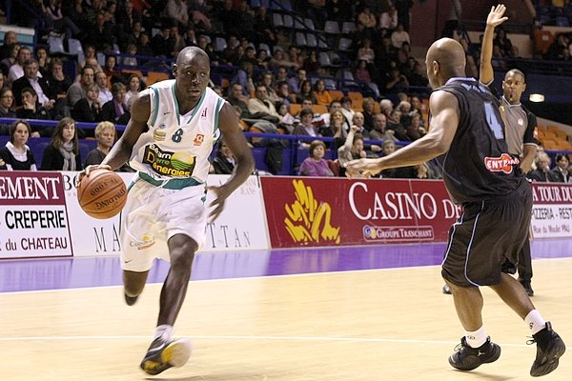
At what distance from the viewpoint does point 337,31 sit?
26625 millimetres

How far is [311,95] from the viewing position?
67.2 ft

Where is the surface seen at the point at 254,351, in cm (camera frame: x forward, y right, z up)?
(631, -21, -107)

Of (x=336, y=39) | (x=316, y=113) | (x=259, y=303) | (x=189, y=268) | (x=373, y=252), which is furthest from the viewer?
(x=336, y=39)

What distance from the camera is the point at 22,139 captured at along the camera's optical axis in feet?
40.8

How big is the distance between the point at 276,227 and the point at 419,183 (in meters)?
3.39

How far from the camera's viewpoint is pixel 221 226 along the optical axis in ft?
46.5

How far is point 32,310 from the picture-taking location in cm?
795

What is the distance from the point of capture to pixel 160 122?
6133 mm

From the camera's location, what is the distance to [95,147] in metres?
14.1

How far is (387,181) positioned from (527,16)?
57.7 feet

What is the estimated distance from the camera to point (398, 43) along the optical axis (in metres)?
26.8

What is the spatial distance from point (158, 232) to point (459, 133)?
201 cm

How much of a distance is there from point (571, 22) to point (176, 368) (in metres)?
28.7

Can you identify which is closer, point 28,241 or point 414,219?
point 28,241

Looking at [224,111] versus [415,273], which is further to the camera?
[415,273]

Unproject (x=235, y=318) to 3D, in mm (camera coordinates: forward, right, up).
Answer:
(7844, -411, -1053)

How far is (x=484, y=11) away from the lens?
31891 millimetres

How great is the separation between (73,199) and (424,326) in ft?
21.3

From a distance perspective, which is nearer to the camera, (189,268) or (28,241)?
(189,268)

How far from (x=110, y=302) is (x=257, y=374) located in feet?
11.3

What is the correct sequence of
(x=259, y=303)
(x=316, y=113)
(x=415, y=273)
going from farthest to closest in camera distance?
(x=316, y=113) > (x=415, y=273) > (x=259, y=303)

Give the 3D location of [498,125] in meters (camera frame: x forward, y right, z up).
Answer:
(5.72, 1.27, 0.39)
